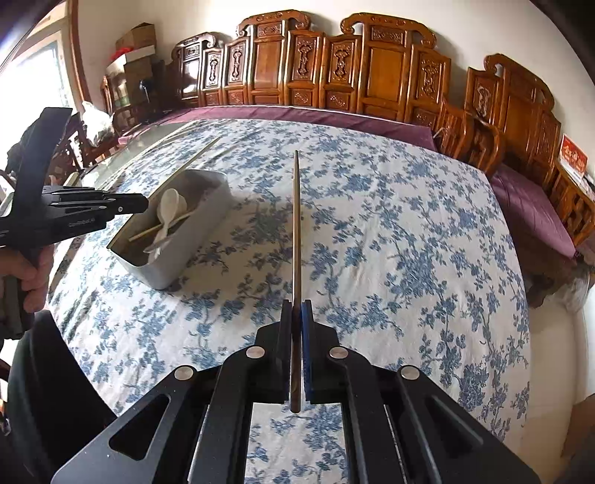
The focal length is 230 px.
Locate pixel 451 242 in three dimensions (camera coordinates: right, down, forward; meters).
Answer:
(0.253, -0.014, 0.311)

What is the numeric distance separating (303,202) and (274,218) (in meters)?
0.060

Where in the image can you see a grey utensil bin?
(171,257)

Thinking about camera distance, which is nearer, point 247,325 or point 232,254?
point 247,325

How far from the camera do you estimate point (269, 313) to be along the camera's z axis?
0.832ft

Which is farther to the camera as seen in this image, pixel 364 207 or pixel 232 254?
pixel 364 207

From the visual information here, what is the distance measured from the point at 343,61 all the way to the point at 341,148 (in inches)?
34.93

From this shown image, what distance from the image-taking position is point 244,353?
0.256 ft

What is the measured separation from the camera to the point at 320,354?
0.264 ft

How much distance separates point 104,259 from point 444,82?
1484mm

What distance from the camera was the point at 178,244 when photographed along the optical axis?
27.5 centimetres

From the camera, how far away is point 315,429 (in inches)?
6.71

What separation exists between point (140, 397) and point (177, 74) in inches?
83.15

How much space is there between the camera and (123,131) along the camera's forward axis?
1.226 metres

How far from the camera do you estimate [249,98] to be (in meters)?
1.236

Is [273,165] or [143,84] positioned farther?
[143,84]

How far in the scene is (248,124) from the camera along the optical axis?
655 millimetres

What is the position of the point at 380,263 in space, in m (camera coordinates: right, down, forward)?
(0.112, 0.017, 0.292)

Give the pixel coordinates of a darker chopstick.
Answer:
(296, 223)
